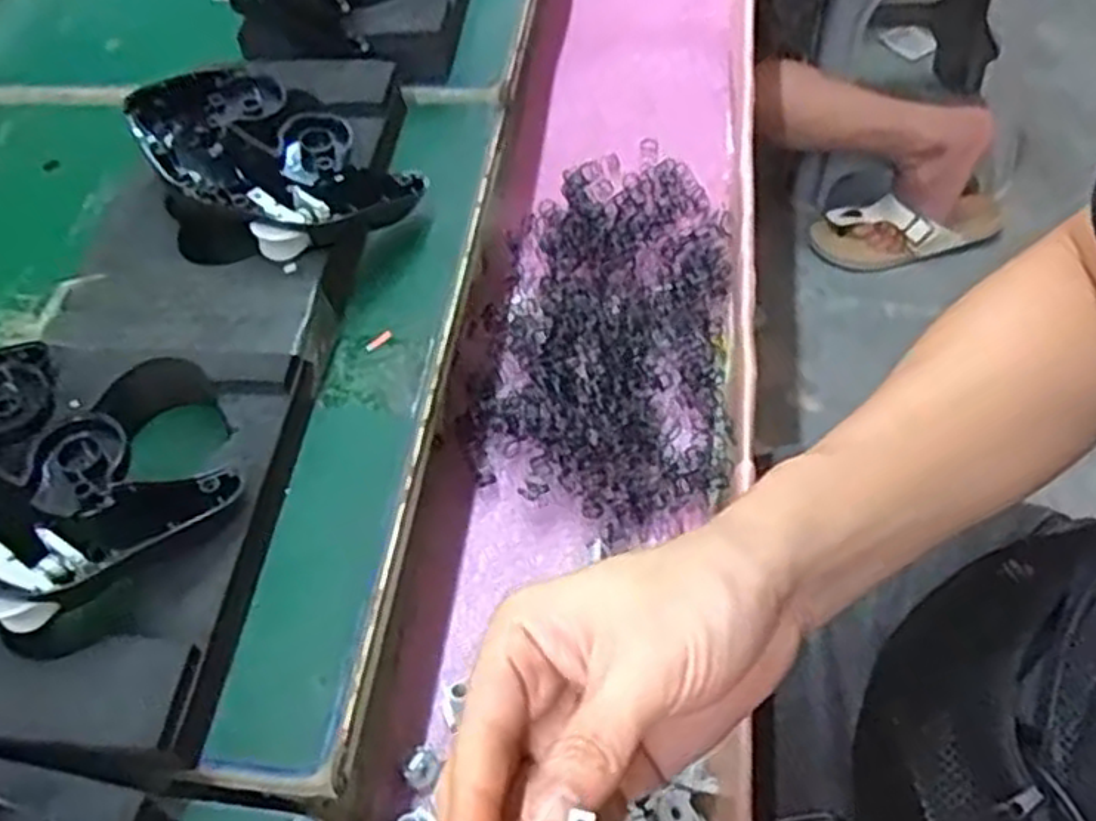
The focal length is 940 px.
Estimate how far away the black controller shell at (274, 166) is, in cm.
47.8
